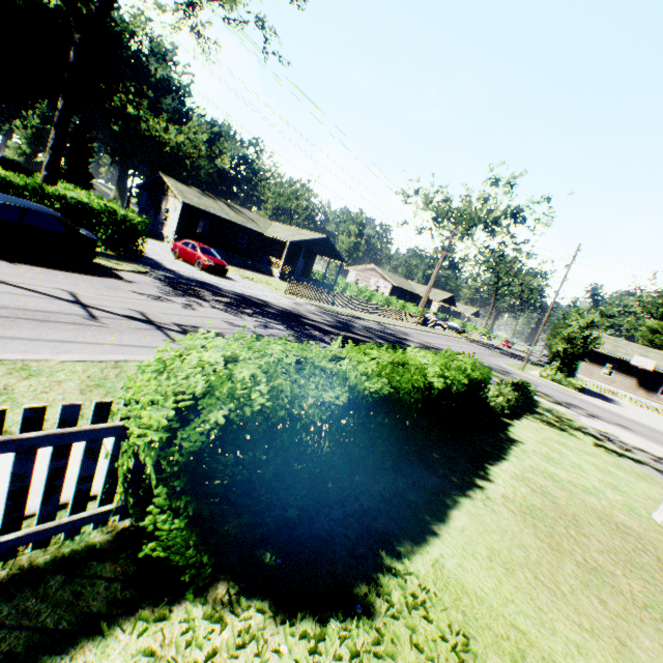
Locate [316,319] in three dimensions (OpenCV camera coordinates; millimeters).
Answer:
(-847, -672, 18688)

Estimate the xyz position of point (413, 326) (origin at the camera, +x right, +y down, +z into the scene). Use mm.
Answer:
(9340, -529, 37594)

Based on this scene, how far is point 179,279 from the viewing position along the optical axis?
16.2m

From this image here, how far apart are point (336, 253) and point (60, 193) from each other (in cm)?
3224

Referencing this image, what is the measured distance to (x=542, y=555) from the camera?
468cm

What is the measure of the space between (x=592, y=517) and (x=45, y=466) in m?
8.71

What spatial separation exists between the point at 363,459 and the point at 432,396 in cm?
207

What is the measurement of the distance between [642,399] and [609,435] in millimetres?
29497

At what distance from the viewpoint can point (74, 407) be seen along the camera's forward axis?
2.34m

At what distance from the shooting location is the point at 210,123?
79.2 metres

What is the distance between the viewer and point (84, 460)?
252 centimetres

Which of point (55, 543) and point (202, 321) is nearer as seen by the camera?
point (55, 543)

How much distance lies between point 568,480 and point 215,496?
867cm

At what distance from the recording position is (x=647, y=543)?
6129mm

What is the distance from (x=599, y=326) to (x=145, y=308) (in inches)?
3423

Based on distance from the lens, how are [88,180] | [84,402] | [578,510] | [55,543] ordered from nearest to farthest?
[55,543]
[84,402]
[578,510]
[88,180]

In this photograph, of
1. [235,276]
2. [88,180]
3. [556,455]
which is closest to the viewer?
[556,455]

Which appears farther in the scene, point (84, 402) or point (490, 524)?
point (490, 524)

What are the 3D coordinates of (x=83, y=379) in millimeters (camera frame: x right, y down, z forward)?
(-3631, 705, 4852)

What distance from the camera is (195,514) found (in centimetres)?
263

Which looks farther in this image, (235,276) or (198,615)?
(235,276)

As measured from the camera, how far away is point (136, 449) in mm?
2824

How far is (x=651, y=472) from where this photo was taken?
11.1 metres
